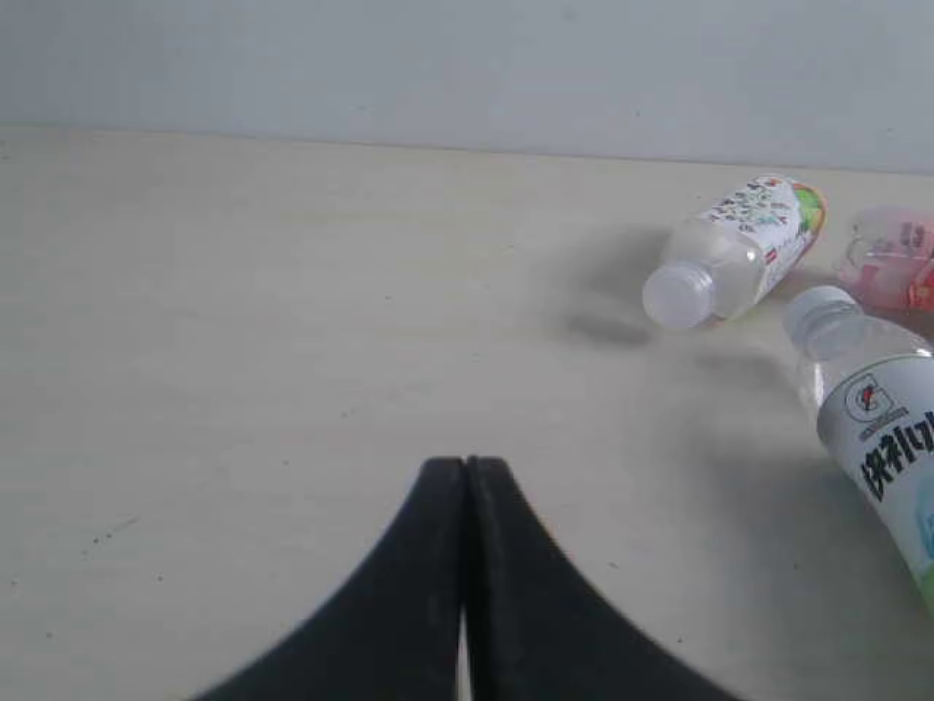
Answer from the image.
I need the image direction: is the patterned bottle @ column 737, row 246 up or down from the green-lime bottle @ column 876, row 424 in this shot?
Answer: Up.
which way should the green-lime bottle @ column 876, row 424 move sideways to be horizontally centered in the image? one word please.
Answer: Left.
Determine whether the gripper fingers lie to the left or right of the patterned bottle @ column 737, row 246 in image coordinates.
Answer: Left.
